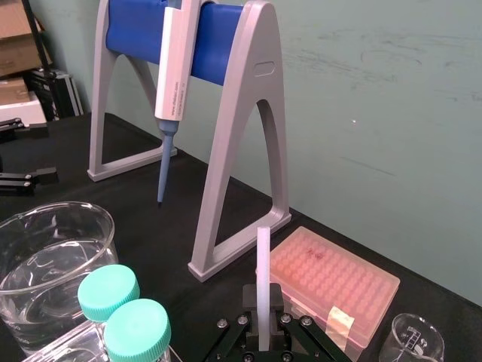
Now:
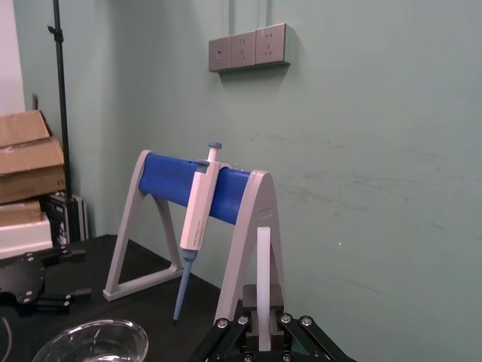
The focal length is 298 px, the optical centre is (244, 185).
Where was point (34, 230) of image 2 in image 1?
[24, 111]
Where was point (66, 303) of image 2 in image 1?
[27, 183]
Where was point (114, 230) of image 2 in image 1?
[109, 110]
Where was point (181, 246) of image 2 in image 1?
[157, 115]
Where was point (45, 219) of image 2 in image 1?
[34, 98]
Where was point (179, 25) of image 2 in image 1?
out of view
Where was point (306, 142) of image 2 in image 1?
out of view
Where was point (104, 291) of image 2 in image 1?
[88, 171]
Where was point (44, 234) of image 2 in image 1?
[37, 116]
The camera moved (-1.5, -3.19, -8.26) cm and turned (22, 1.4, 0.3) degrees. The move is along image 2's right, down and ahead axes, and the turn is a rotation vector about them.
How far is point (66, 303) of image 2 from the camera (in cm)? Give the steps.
In image 1: (27, 183)
Lens distortion: small
Corrected for the turn = (27, 183) rotated by (-22, -1.4, -0.3) degrees = (-2, 306)
Parallax in x = -2 - 66 = -68 px
Pixels from centre = -2 - 244 = -246 px
Depth = (focal length * move right - pixels from centre * move ahead) / parallax = (298 * (-1.5) - (-246) * (-8.26)) / (-68) = (-447 - 2031.96) / (-68) = -2478.96 / (-68) = 36.5 cm
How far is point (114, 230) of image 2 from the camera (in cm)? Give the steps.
In image 1: (109, 110)
Lens distortion: small
Corrected for the turn = (109, 110) rotated by (-22, -1.4, -0.3) degrees = (103, 227)
Parallax in x = 103 - 114 = -11 px
Pixels from centre = 103 - 244 = -141 px
Depth = (focal length * move right - pixels from centre * move ahead) / parallax = (298 * (-1.5) - (-141) * (-8.26)) / (-11) = (-447 - 1164.66) / (-11) = -1611.66 / (-11) = 146.5 cm
